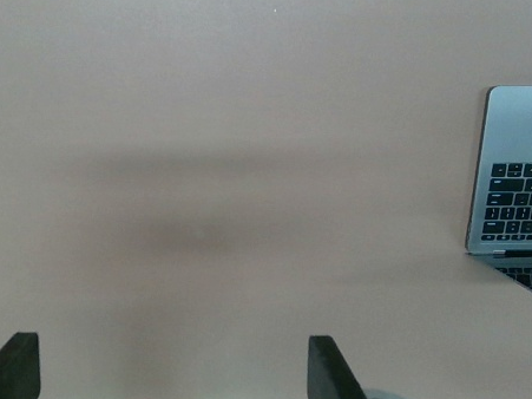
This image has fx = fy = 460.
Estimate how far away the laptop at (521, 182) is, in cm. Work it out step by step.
Real size ≈ 22.3 cm
Opposite edges: (521, 86), (521, 283)
Size in pixels = 283 − 86 = 197 px
Depth = focal length × real size / size in pixels = 460 × 22.3 / 197 = 52.1 cm
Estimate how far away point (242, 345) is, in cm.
62.0
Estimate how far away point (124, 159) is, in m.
0.56
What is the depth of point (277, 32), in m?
0.52
